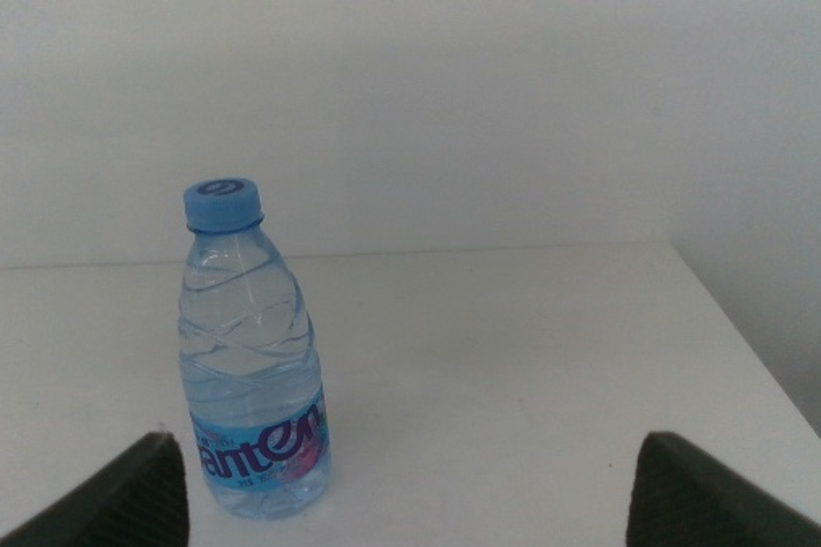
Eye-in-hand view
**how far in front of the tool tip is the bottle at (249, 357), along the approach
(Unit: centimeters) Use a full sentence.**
The fingertips would draw even with the bottle at (249, 357) after a forward move of 19.3 cm.

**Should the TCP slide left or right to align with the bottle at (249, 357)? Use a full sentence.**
To bring the tool in line with the bottle at (249, 357), nudge it left.

